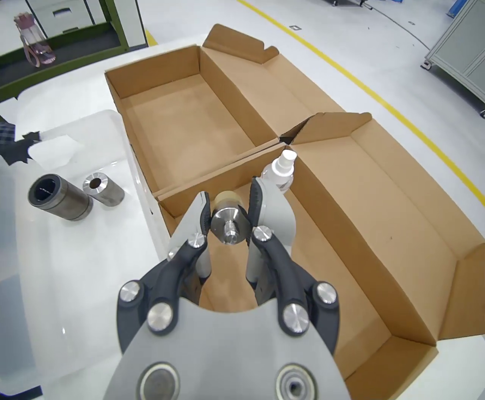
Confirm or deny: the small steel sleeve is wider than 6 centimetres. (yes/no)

no

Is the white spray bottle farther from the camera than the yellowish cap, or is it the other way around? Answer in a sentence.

Given the white spray bottle and the yellowish cap, the farther one from the lens is the white spray bottle.

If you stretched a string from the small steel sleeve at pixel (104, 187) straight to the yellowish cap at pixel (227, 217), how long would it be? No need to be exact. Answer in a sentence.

From the small steel sleeve to the yellowish cap it is 25 centimetres.

